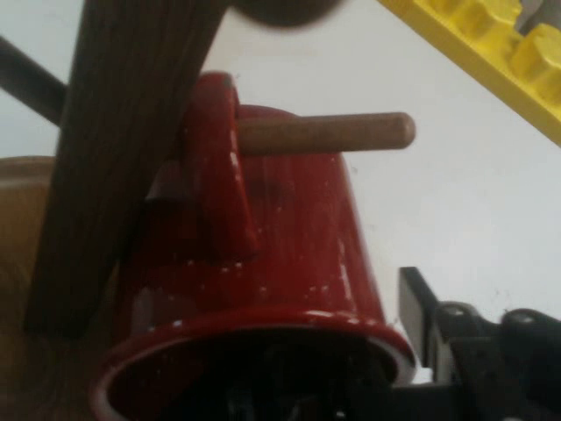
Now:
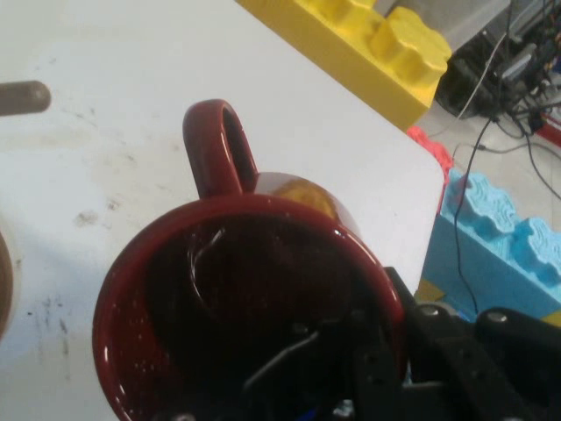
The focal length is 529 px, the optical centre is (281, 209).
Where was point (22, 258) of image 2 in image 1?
hidden
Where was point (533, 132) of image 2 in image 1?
out of view
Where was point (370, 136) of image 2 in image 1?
[543, 161]
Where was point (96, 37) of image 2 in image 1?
[273, 49]
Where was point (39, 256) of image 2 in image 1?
hidden
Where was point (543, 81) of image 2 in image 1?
out of view
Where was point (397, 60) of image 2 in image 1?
[541, 79]
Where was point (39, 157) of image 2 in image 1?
hidden
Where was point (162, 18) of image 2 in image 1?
[330, 31]
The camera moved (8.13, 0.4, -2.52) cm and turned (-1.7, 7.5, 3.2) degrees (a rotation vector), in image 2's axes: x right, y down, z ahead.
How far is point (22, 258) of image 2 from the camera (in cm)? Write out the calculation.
Same point in image 1: hidden, so can't triangulate
Depth ≈ 30.5 cm
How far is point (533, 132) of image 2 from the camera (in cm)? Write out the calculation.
Same point in image 1: out of view, so can't triangulate
Depth ≈ 228.3 cm
